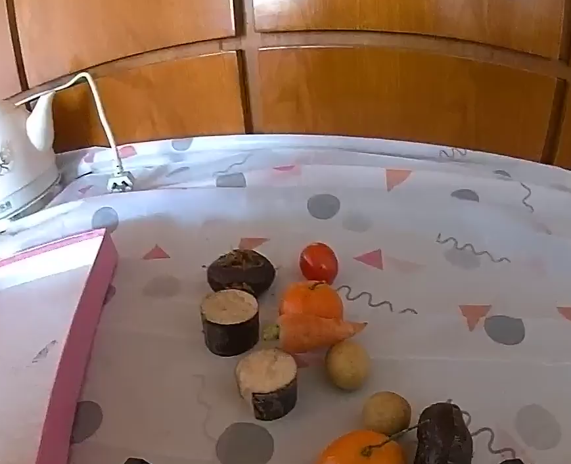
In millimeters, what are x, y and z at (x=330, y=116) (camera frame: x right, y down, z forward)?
(54, -148, 498)

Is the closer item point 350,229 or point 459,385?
point 459,385

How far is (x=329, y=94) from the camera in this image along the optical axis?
0.484 metres

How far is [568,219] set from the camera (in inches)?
13.25

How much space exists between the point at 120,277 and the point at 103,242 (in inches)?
1.31

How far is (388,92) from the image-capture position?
46.5cm

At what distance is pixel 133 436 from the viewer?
19.0cm

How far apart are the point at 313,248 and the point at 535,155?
0.357 metres

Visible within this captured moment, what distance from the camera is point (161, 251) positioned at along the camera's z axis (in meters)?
0.349

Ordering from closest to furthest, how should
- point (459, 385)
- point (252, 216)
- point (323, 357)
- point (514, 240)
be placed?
point (459, 385)
point (323, 357)
point (514, 240)
point (252, 216)

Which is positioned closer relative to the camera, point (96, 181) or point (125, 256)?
point (125, 256)

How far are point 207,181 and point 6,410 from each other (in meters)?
0.281

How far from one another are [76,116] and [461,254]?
22.32 inches

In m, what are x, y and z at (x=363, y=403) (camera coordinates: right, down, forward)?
(0.039, 0.086, 0.187)

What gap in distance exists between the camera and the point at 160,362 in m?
0.238

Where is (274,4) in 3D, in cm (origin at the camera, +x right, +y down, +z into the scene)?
(-2.0, -28.2, 43.7)

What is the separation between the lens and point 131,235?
37.8cm

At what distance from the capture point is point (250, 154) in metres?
0.494

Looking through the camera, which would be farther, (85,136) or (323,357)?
(85,136)

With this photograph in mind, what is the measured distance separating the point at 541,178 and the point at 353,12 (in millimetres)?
302

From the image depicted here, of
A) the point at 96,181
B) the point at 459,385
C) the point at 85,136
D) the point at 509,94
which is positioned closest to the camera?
the point at 459,385

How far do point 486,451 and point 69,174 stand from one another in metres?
0.627

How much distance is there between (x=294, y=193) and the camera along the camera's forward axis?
0.395 metres
